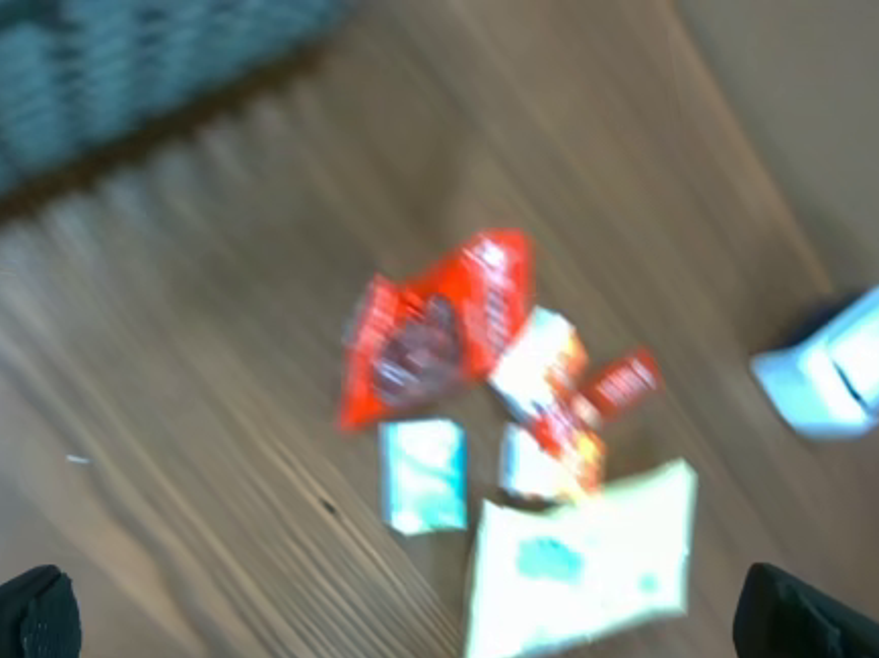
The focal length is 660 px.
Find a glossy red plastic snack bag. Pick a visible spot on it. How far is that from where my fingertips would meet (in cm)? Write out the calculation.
Where the fingertips would meet: at (400, 601), depth ~ 9.5 cm
Glossy red plastic snack bag: at (435, 325), depth ~ 44.2 cm
Ahead = object depth - fingertip depth = 44.2 - 9.5 = 34.7 cm
Right of the fingertips ~ 2.0 cm
Down from the fingertips ~ -6.2 cm
Total distance = sqrt(ahead**2 + right**2 + down**2) = sqrt(34.7**2 + 2.0**2 + (-6.2)**2) = 35.3 cm
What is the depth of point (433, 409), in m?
0.499
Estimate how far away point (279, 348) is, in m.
0.455
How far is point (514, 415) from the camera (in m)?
0.515
